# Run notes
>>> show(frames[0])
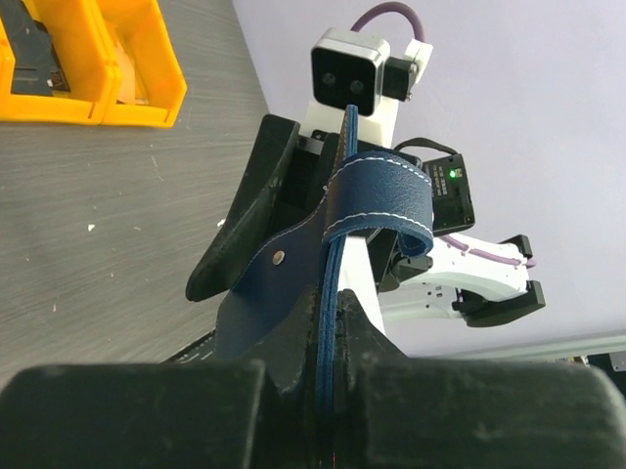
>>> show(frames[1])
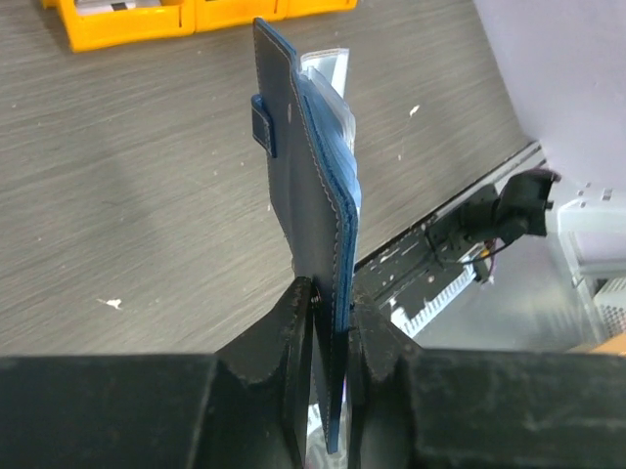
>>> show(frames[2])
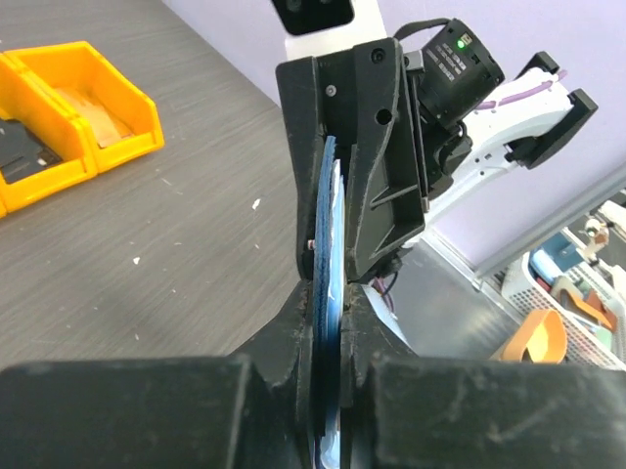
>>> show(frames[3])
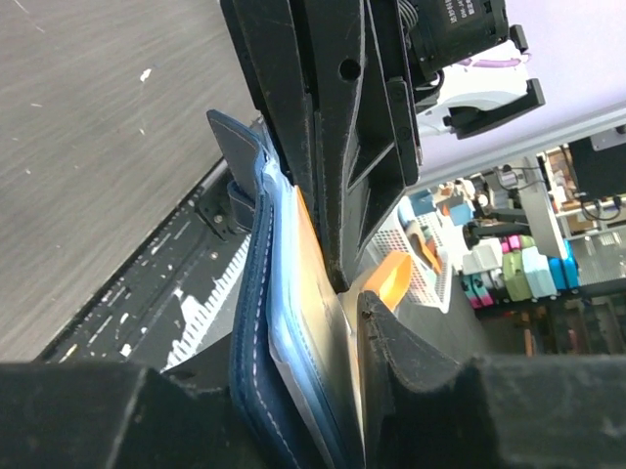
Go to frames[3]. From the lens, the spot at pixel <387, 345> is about 8.5 cm away.
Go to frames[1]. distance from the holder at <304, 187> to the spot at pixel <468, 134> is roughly 66.4 cm
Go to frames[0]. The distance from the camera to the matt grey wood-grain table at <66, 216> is 49.7 cm.
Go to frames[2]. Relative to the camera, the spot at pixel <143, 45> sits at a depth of 82.5 cm.
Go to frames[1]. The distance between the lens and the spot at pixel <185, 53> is 46.3 cm.
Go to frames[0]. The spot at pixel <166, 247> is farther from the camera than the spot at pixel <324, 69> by 36.3 cm.
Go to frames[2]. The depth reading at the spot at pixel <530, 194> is 81.5 cm.
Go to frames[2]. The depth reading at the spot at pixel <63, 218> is 54.4 cm.
